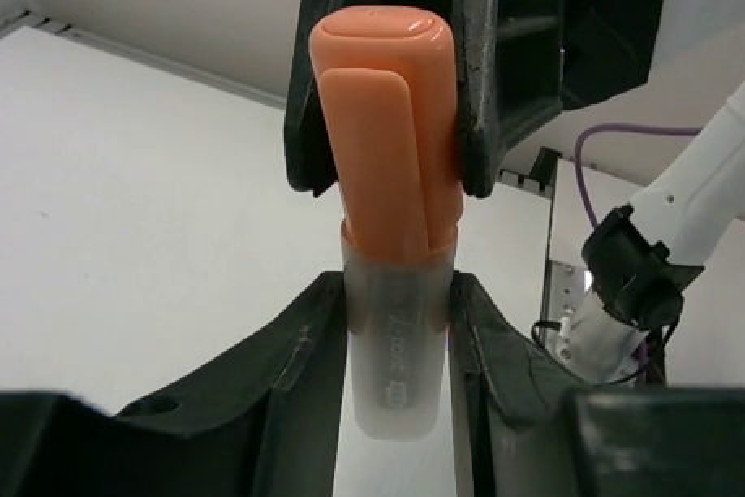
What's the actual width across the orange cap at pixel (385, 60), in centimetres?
2.1

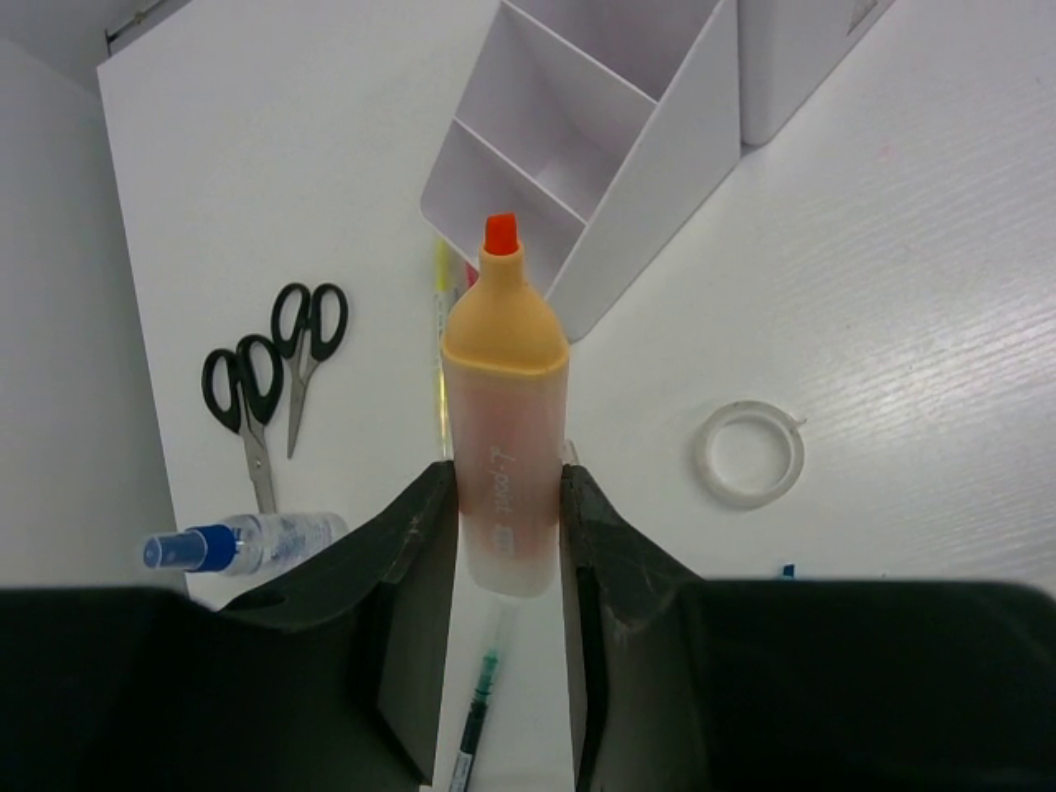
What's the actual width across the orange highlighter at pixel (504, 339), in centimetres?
2.2

